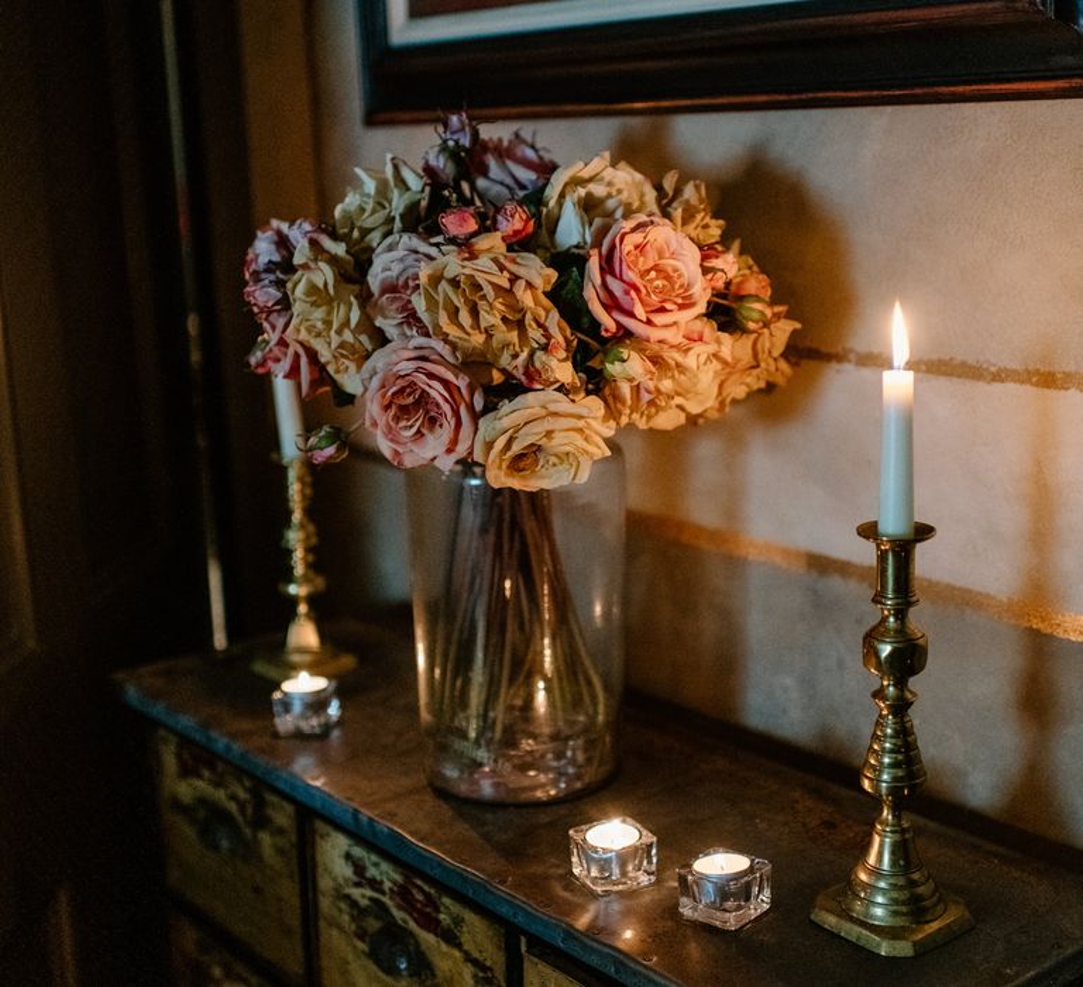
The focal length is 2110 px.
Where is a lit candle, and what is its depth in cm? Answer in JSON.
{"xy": [898, 440], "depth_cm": 134.4}
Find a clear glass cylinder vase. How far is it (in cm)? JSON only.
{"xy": [518, 632], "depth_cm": 160.7}
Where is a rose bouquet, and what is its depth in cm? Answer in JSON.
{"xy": [509, 372], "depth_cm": 147.2}
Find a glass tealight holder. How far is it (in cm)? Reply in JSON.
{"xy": [724, 889], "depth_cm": 141.1}
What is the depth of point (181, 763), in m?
1.856
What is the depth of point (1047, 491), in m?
1.493
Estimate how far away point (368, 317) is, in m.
1.525
